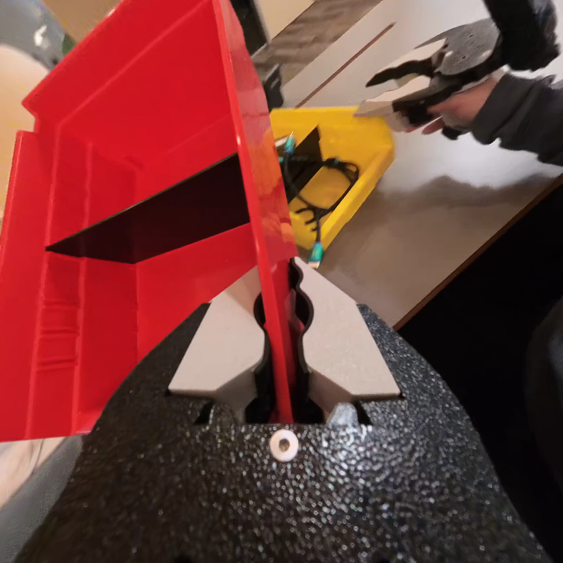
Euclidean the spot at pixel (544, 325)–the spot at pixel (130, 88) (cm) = 52
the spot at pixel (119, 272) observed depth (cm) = 24
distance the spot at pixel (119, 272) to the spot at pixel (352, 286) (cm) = 28
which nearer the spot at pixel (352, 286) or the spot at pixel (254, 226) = spot at pixel (254, 226)
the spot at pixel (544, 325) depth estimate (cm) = 29
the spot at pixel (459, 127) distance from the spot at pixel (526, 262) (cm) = 22
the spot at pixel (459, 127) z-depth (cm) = 33
